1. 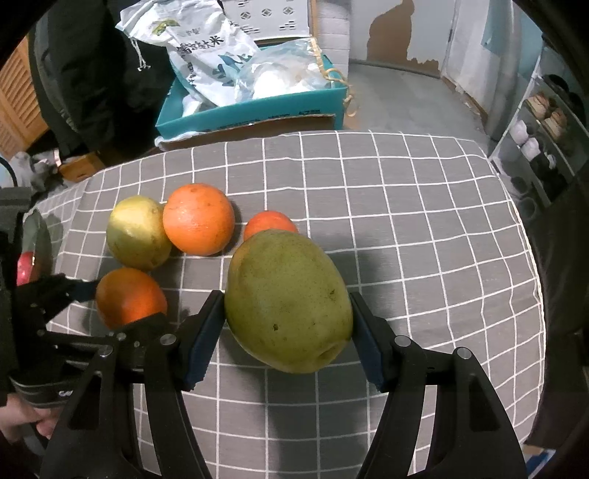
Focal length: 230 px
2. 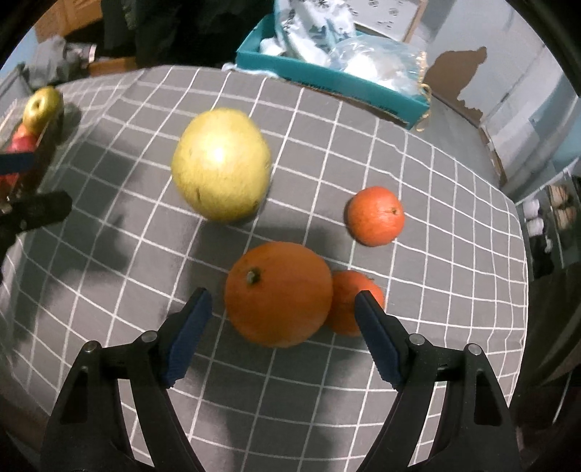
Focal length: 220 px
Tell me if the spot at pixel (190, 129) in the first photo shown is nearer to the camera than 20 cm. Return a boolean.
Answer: false
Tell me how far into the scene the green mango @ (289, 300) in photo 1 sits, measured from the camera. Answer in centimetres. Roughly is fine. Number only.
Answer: 8
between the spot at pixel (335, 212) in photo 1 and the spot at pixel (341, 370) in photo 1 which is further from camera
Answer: spot at pixel (335, 212) in photo 1
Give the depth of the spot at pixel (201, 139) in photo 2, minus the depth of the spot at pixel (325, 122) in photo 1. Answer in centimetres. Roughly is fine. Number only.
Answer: -26
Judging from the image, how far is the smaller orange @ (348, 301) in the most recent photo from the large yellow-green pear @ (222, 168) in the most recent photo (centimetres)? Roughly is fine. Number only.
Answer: 11
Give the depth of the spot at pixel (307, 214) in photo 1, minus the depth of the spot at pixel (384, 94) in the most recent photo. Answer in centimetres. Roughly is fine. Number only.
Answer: -8
